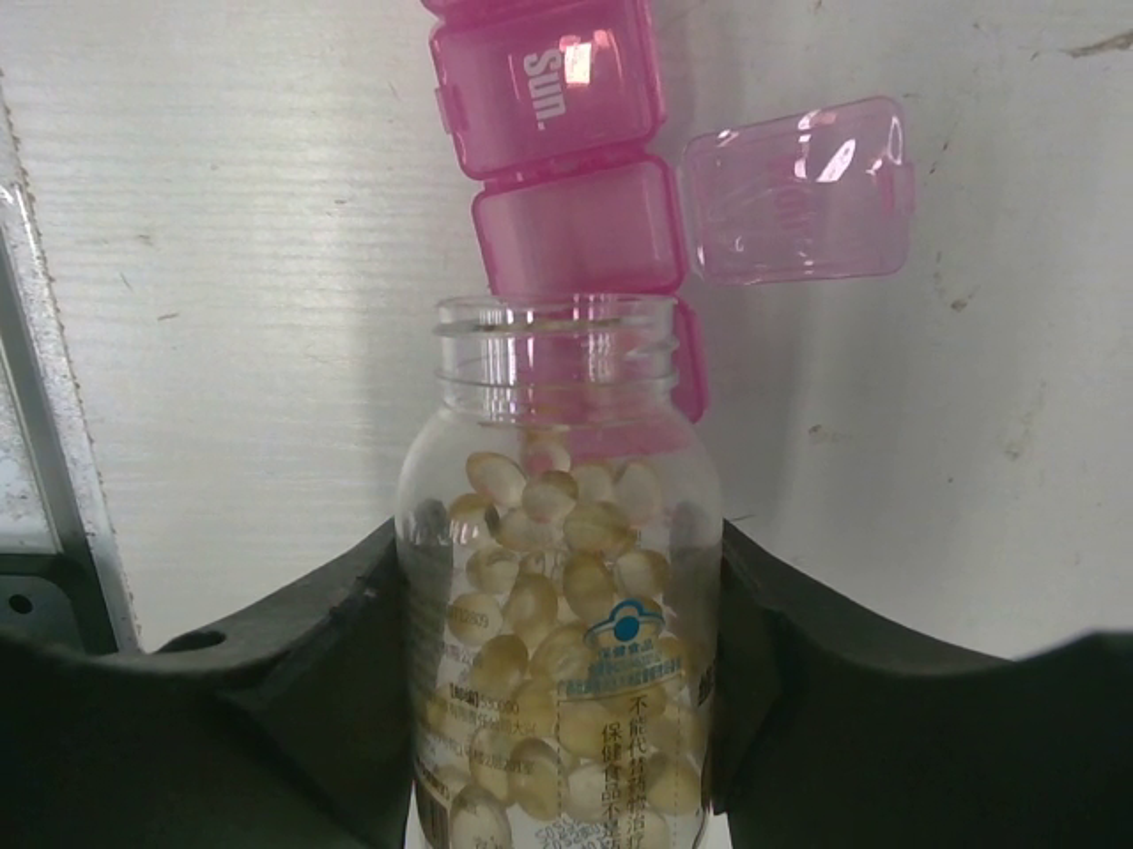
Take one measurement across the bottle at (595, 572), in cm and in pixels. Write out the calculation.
Real size ~ 4.6 cm
Edge pixels: (404, 572), (717, 572)
Size in the image = 717 - 404 = 313 px
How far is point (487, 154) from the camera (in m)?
0.13
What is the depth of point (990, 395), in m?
0.17
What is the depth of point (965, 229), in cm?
15.1
